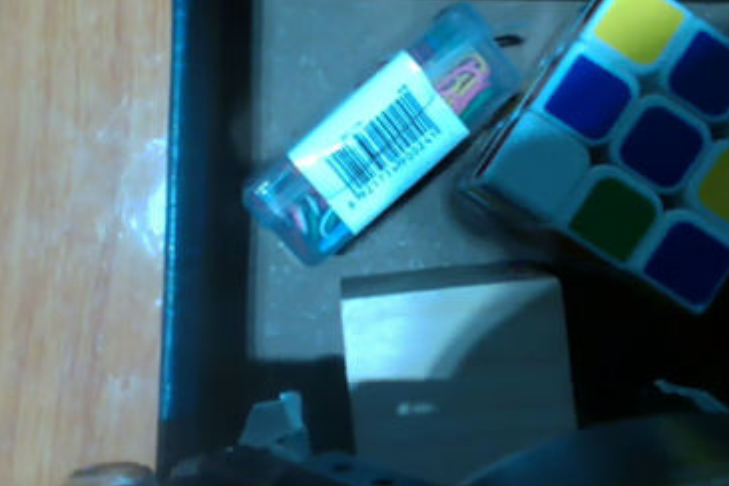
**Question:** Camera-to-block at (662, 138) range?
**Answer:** 7.7 inches

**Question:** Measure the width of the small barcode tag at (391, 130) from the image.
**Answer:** 1.4 inches

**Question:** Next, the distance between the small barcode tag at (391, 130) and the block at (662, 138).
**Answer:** 2.3 inches

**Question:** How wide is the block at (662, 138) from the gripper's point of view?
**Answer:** 0.7 inches

